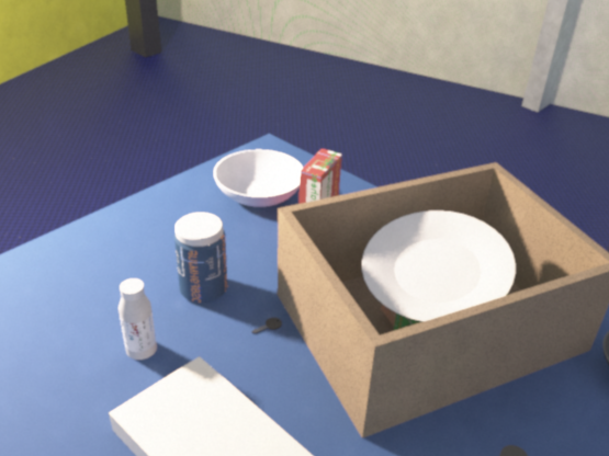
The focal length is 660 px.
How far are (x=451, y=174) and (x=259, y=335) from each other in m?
0.405

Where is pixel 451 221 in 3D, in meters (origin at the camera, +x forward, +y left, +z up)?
(1.016, -0.230, 0.009)

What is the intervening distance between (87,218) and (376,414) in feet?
2.201

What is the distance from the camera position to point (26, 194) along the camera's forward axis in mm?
2646

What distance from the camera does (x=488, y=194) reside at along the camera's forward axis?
44.32 inches

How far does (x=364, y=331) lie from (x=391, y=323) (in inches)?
10.16

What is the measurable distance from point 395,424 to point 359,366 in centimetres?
12.1

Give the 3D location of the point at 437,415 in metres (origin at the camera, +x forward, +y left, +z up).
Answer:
(0.886, -0.181, -0.256)

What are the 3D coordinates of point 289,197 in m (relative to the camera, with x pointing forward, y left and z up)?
(1.305, 0.030, 0.060)

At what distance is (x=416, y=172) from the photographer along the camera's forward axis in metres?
2.895

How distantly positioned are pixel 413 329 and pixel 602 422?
334 mm

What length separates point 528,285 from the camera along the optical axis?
1.077 m

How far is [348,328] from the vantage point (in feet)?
2.686

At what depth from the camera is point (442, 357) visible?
828 millimetres

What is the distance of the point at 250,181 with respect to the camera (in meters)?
1.339

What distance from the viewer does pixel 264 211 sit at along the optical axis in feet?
4.152

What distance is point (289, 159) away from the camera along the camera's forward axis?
1332mm
